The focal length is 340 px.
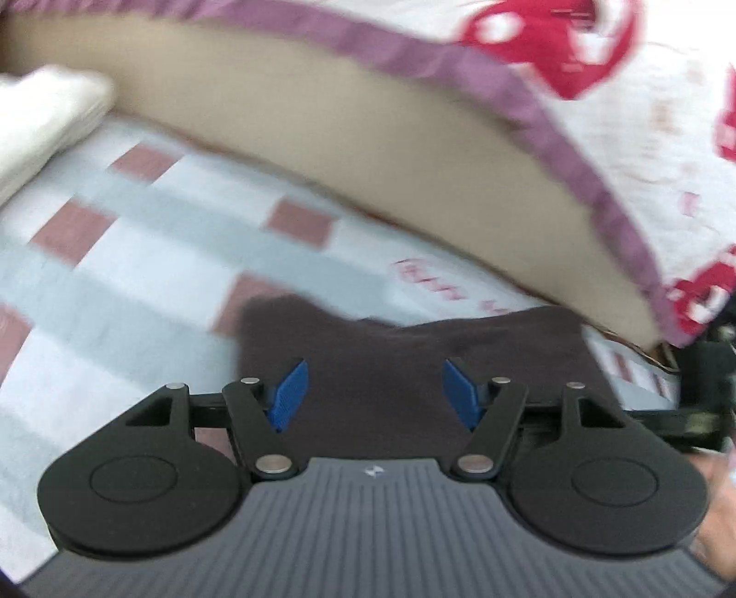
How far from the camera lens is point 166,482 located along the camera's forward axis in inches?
1.97

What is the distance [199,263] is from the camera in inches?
10.93

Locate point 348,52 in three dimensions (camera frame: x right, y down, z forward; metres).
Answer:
(-0.024, -0.241, 0.284)

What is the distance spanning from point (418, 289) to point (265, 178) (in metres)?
0.23

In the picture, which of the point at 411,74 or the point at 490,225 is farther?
the point at 490,225

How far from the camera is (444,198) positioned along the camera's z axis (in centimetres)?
40.4

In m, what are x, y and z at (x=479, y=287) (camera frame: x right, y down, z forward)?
(0.144, -0.009, 0.453)

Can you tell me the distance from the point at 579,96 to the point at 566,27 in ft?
0.26

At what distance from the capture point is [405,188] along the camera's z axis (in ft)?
1.32

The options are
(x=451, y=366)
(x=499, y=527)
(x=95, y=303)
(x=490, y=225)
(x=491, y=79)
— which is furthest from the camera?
(x=490, y=225)

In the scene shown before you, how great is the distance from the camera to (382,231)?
1.398ft

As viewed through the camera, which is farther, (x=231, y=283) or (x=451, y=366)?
(x=231, y=283)

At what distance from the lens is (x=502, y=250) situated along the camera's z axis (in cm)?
44.7

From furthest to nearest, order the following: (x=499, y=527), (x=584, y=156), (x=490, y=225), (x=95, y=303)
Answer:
(x=490, y=225) > (x=584, y=156) > (x=95, y=303) > (x=499, y=527)

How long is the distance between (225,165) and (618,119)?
0.47 meters

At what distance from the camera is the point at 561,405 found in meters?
0.08

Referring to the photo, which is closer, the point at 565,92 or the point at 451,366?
the point at 451,366

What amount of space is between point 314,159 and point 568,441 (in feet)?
1.27

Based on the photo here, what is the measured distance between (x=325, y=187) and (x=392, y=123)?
11.7 cm

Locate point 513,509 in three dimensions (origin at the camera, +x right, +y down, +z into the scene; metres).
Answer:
(0.025, 0.038, 0.049)

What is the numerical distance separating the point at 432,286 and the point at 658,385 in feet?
2.23

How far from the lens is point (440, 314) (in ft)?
1.26

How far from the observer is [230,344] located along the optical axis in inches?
9.70
